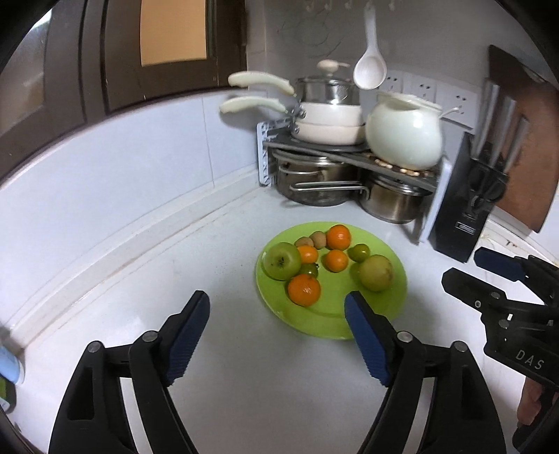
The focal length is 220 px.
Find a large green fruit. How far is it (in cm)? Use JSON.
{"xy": [282, 259], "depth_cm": 26.8}
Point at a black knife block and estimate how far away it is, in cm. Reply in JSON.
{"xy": [461, 221], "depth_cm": 28.4}
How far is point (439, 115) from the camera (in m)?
0.240
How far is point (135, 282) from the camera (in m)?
0.295
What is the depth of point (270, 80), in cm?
32.5
